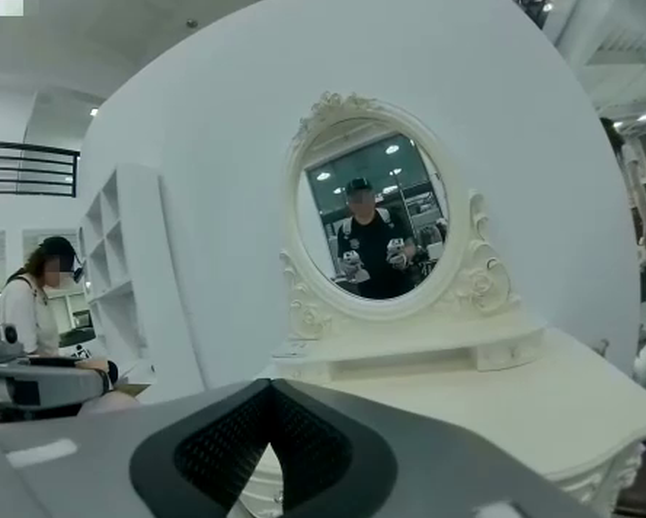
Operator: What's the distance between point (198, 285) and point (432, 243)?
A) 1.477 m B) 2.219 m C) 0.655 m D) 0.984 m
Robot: D
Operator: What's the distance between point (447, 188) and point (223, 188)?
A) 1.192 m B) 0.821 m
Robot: B
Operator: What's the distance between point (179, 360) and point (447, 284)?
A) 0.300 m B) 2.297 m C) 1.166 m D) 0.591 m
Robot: C
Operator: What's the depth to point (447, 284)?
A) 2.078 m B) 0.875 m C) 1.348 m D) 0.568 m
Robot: D
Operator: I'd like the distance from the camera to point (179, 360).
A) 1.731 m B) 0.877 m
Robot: B
